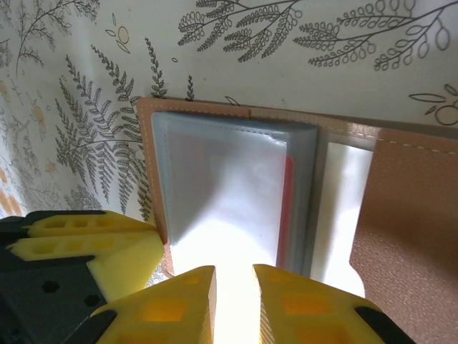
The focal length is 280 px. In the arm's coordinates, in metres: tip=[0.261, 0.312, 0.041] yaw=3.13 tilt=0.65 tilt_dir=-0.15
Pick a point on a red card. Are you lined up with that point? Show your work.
Red card: at (288, 208)
Where the gripper would land, going straight down: (255, 257)
Error right in the picture ≈ 0.011 m
Error up in the picture ≈ 0.023 m
Picture right, in the arm's axes = (cos(yaw), sin(yaw)) = (cos(3.13), sin(3.13)) = (-1.000, 0.012)
Picture up, in the arm's axes = (-sin(yaw), cos(yaw)) = (-0.012, -1.000)
Move = error right · picture right + error up · picture up = 0.011 · (-1.000, 0.012) + 0.023 · (-0.012, -1.000) = (-0.011, -0.023) m
New position = tip + move = (0.261, 0.312) + (-0.011, -0.023) = (0.250, 0.289) m
Length of the move = √((-0.011)² + (-0.023)²) = 0.025 m
Lined up (within 0.02 m)? 0.025 ≥ 0.02, so no
